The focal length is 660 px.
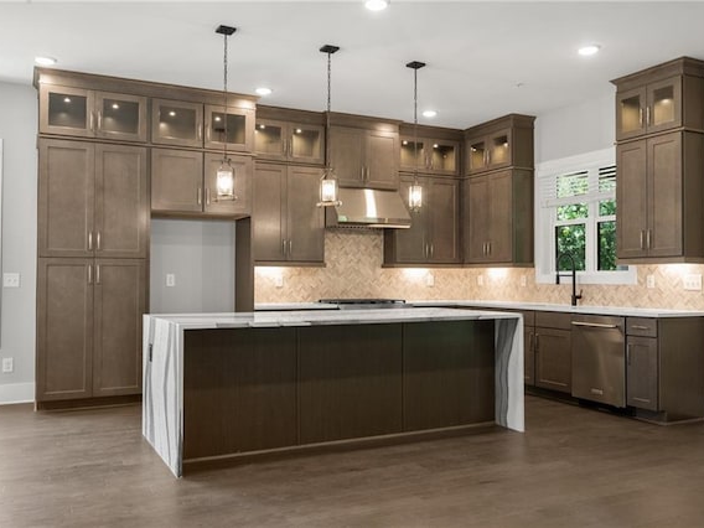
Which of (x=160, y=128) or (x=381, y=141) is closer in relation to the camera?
(x=160, y=128)

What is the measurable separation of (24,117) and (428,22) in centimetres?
389

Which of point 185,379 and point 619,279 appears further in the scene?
point 619,279

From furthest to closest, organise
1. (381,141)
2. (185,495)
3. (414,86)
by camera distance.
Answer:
1. (381,141)
2. (414,86)
3. (185,495)

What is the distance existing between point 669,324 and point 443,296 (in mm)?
3334

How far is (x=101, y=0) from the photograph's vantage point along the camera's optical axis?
14.0ft

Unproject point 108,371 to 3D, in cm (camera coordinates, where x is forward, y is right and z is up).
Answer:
(588, -215, -95)

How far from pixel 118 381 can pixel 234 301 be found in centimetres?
145

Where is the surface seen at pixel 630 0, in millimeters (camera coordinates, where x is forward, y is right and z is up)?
(4192, 1768, 1673)

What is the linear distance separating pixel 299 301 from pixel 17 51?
3617 millimetres

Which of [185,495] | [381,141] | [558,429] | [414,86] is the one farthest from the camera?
[381,141]

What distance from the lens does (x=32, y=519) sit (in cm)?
311

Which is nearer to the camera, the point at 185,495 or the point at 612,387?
the point at 185,495

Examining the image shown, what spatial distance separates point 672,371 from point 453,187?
11.6 ft

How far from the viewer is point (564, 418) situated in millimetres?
5349

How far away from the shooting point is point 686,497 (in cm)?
342

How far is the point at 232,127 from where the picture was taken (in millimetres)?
6422

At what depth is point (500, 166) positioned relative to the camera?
739cm

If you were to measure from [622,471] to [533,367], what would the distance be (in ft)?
8.15

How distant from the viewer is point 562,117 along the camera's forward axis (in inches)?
273

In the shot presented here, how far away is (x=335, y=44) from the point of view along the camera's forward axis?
16.5 feet

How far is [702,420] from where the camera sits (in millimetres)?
5264

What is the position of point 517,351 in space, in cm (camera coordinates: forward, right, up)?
(489, 122, -65)
